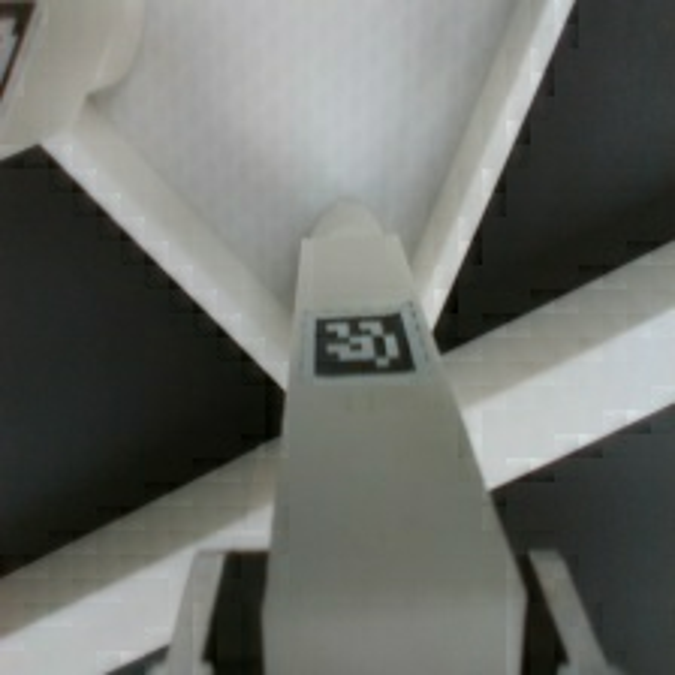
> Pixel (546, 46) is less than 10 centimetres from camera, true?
No.
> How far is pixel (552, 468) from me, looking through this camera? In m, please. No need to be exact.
The depth is 0.21 metres.
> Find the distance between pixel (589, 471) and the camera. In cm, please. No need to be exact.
21 centimetres.
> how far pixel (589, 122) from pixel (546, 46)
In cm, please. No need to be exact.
It's about 4 centimetres.
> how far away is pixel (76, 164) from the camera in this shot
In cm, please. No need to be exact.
Roughly 15 centimetres.
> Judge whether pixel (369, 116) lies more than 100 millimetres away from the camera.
Yes.
